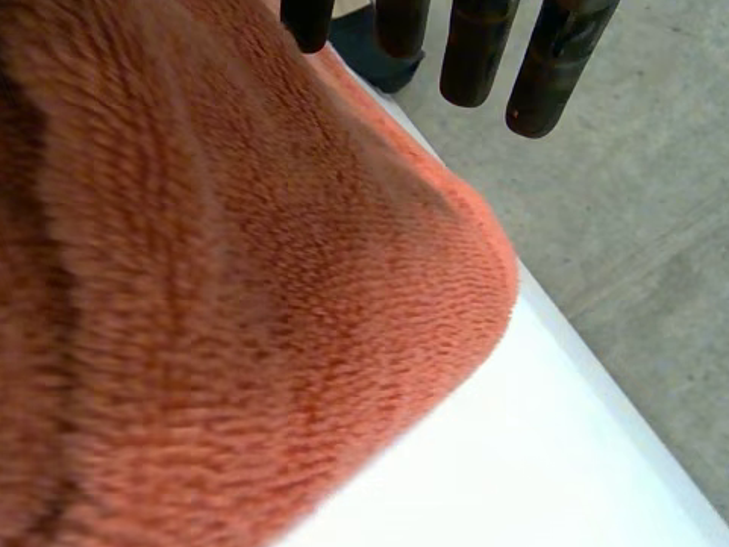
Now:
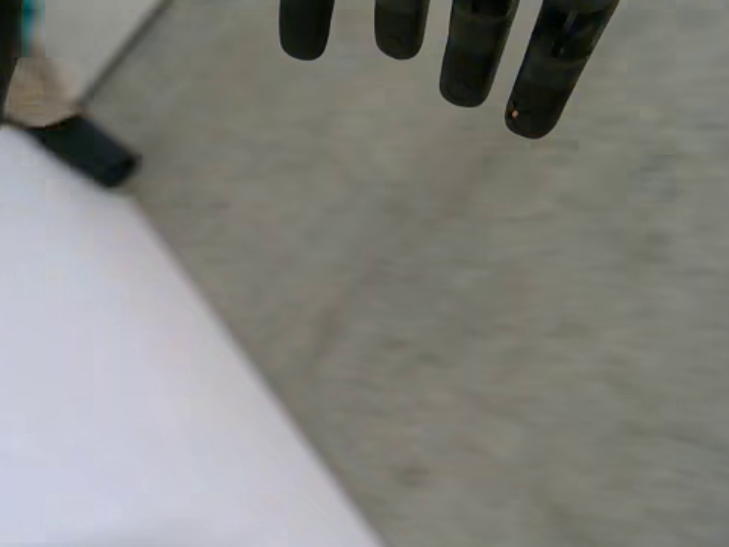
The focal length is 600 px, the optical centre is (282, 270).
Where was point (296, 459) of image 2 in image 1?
[648, 435]
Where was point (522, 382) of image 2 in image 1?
out of view
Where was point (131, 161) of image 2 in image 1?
[418, 61]
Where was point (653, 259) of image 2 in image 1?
out of view
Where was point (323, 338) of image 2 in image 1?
[671, 291]
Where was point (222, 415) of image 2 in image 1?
[590, 382]
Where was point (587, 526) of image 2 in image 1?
out of view
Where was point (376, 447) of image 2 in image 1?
out of view
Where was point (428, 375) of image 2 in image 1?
out of view
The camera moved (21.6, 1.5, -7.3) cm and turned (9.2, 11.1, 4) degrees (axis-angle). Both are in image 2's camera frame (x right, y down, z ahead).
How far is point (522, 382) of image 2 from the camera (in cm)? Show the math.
Match in image 1: out of view, so can't triangulate
Depth by eye ≈ 58.7 cm
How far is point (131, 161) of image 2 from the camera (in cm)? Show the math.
Match in image 1: (418, 61)
Lens distortion: small
With the camera's turn undone = (418, 61) rotated by (-9.2, -11.1, -4) degrees = (286, 163)
Parallax in x = 286 − 131 = 155 px
Pixels from centre = 286 − 282 = 4 px
Depth = (focal length × move right − pixels from centre × move ahead) ÷ parallax = (600 × 21.6 − 4 × (-7.3)) ÷ 155 = (12960 − (-29.2)) ÷ 155 = 12989.2 ÷ 155 = 83.8 cm
